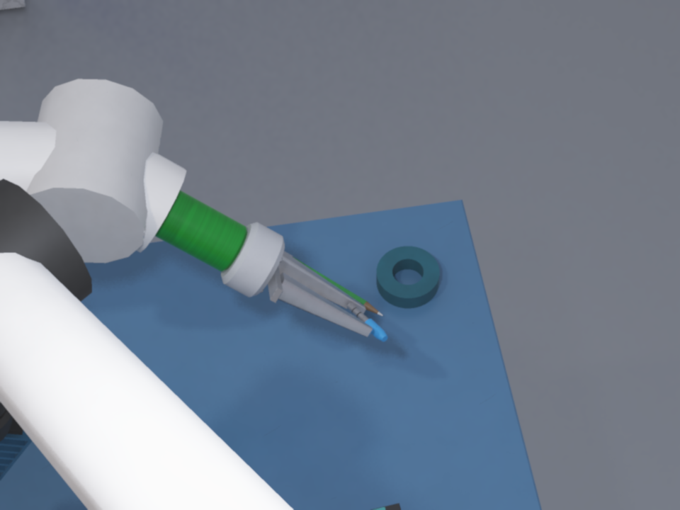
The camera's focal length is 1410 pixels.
the roll of tape real width: 0.2 ft.
